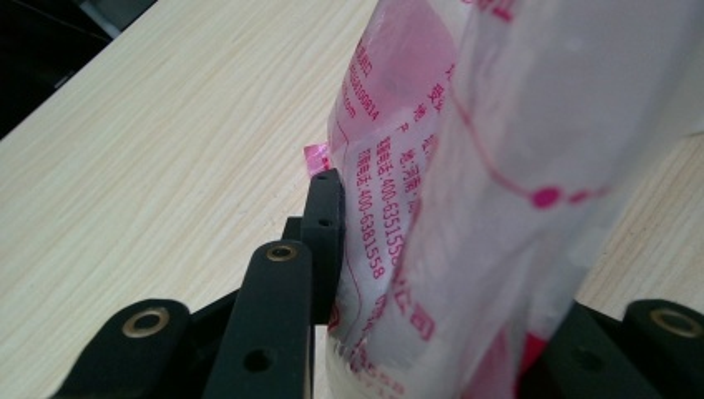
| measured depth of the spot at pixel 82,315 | 0.199 meters. |
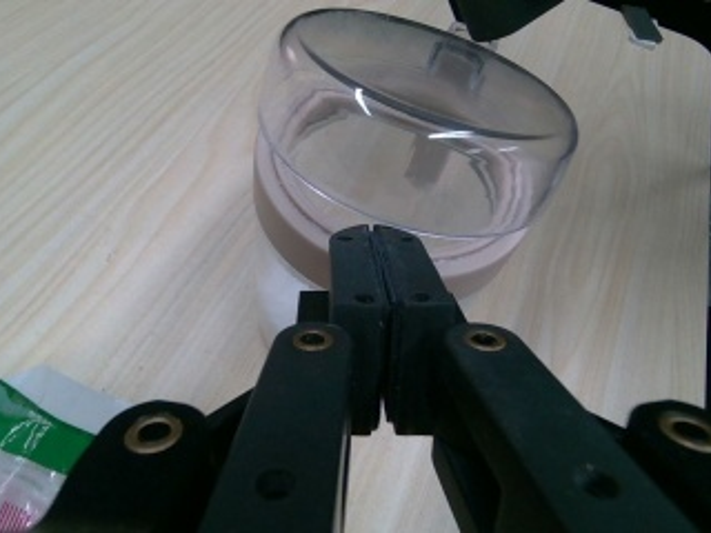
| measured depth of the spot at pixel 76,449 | 0.126 meters. |
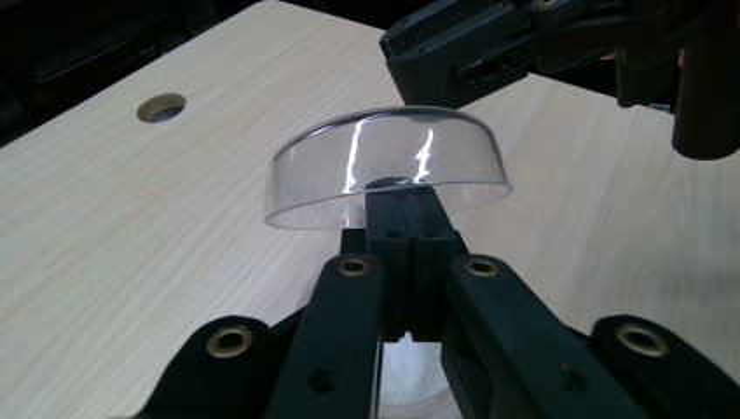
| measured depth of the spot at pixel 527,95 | 0.387 meters. |
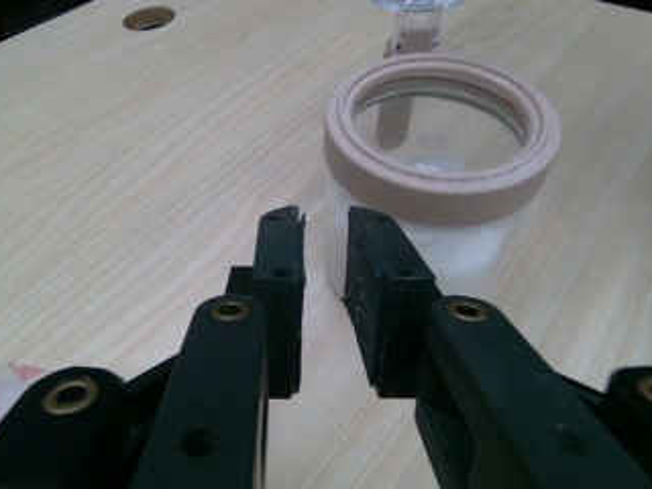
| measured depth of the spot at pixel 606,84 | 0.330 meters. |
